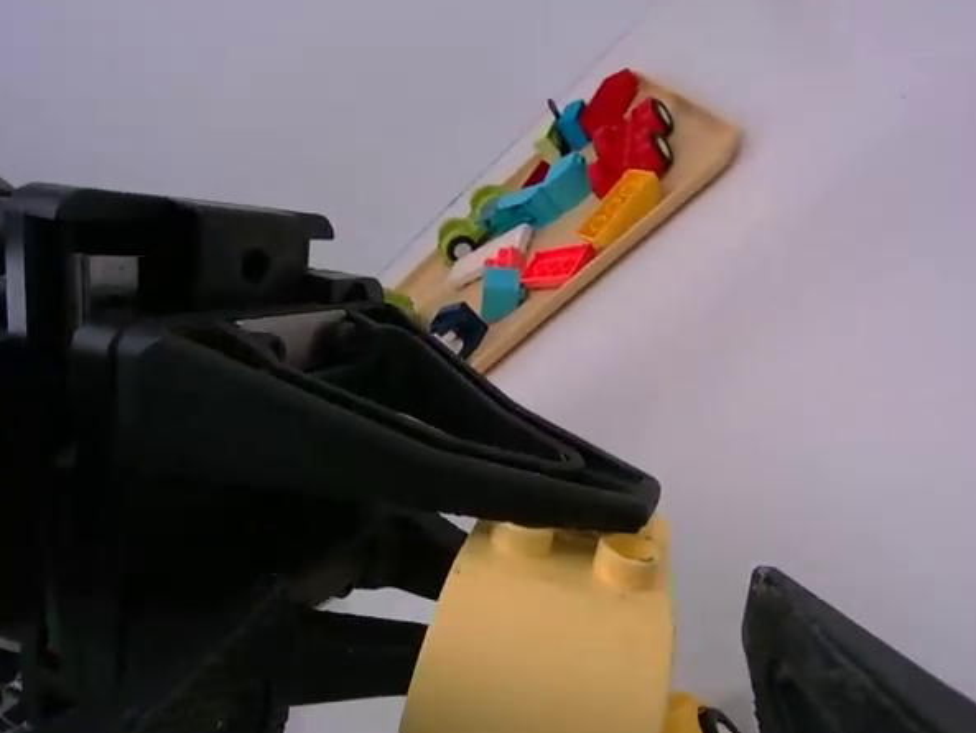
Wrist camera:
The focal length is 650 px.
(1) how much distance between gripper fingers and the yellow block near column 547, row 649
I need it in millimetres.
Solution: 12 millimetres
